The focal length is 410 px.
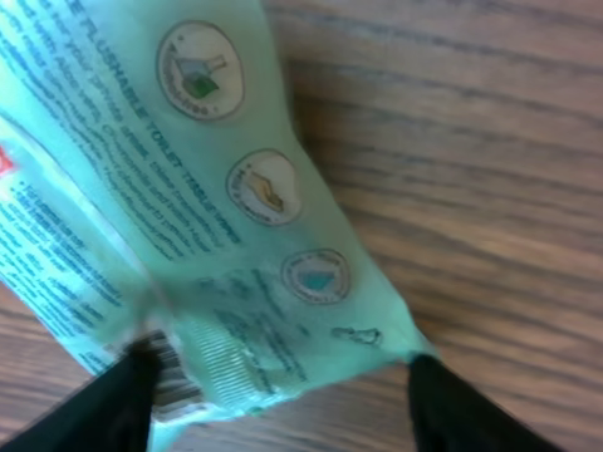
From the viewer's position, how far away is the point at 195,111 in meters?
0.067

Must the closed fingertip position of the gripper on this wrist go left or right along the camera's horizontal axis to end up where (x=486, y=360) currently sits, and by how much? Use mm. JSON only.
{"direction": "right", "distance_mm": 53}

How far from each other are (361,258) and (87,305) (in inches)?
2.38

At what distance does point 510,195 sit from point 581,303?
1.45 inches

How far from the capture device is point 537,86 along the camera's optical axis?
3.61 inches

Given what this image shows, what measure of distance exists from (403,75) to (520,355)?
0.081 metres

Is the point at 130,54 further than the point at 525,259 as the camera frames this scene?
No

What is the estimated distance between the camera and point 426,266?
0.103 m

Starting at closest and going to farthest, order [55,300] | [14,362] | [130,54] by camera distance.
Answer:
[130,54] < [55,300] < [14,362]

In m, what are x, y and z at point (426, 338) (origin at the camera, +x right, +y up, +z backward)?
(0.033, -0.030, -0.109)

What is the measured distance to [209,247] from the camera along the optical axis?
3.04 inches

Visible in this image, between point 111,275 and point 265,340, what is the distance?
35mm

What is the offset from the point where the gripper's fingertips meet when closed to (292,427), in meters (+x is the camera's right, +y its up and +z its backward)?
(0.000, -0.023, -0.021)

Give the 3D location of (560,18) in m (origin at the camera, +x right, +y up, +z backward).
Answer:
(0.056, 0.045, -0.088)

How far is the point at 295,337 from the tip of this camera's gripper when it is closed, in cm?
1.3

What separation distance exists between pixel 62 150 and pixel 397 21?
0.235 ft

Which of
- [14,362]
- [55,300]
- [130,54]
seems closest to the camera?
[130,54]

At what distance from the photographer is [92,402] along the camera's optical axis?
0.223 feet

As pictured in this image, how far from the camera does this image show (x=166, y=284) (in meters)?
0.083

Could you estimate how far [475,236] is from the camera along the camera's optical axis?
0.332 feet

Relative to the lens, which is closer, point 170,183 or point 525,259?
point 170,183

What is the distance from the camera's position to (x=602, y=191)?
0.099m

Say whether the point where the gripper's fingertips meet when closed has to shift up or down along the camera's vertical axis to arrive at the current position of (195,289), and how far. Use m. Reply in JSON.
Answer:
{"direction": "up", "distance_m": 0.021}

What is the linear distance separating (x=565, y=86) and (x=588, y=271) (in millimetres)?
47

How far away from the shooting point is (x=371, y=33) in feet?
0.286

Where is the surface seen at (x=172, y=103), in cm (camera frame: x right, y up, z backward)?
(-2.1, 2.0, -6.6)
